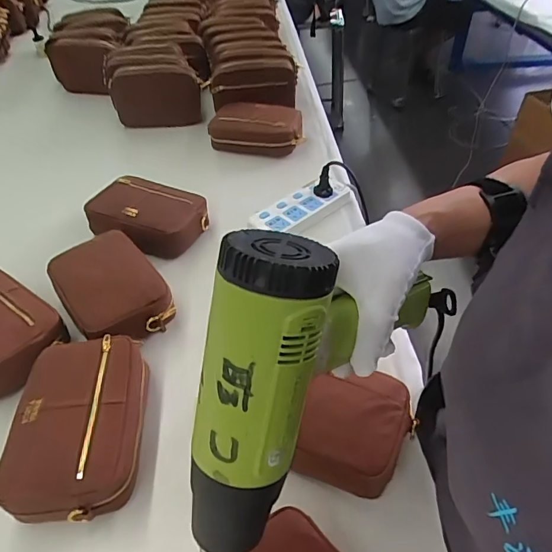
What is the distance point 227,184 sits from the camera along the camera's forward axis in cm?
97.7

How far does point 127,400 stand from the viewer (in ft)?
1.598

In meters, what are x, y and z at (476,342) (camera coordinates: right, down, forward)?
(0.120, 0.040, 0.270)

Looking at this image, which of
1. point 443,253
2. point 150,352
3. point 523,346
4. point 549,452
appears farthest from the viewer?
point 150,352

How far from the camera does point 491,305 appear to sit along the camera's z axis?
267mm

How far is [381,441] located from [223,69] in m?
0.802

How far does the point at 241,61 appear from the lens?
950mm

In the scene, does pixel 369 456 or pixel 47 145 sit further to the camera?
pixel 47 145

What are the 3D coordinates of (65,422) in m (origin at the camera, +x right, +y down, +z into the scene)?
(-0.217, 0.151, 0.466)

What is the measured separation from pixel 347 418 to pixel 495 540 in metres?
0.244

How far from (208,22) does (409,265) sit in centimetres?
103.1

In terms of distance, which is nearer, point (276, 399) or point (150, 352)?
point (276, 399)

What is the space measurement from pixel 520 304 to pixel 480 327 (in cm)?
3.7

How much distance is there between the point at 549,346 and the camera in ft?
0.689

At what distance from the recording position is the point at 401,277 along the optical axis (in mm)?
310

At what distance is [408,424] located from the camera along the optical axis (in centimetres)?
47.5

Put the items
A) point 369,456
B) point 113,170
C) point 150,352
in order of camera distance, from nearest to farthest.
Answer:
1. point 369,456
2. point 150,352
3. point 113,170

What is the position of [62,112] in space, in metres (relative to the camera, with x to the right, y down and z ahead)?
(-0.526, -0.402, 1.114)

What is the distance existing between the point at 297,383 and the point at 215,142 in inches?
29.70

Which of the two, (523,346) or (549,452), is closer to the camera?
(549,452)

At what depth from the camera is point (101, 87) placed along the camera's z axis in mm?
1053

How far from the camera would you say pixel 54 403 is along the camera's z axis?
483 millimetres

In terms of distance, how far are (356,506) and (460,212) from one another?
30.5 cm
